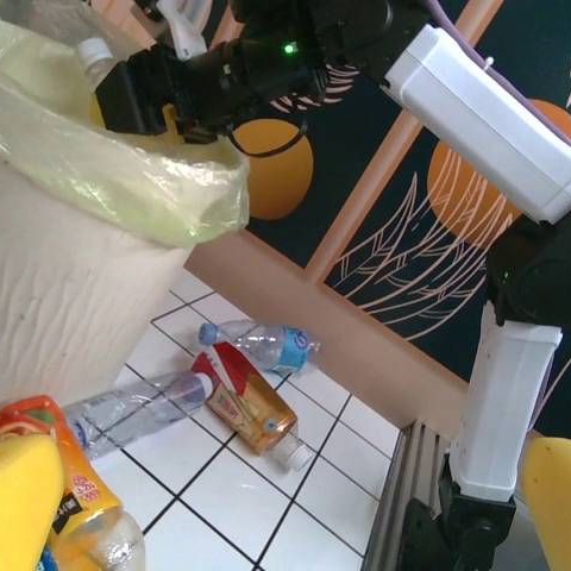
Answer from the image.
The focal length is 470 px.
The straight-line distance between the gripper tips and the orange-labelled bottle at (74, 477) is 332mm.
